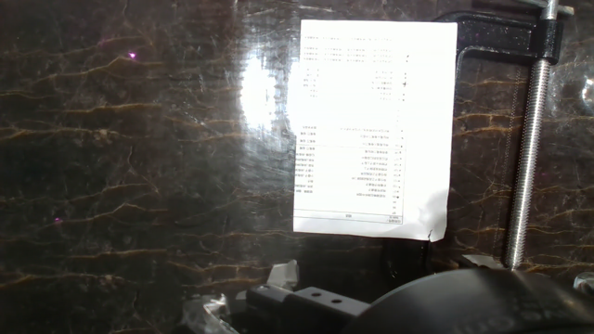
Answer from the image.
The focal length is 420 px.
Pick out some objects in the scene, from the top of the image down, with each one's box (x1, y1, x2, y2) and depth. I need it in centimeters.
- black metal clamp: [435, 12, 563, 72]; 40.6 cm
- white printed paper: [291, 20, 457, 241]; 41.5 cm

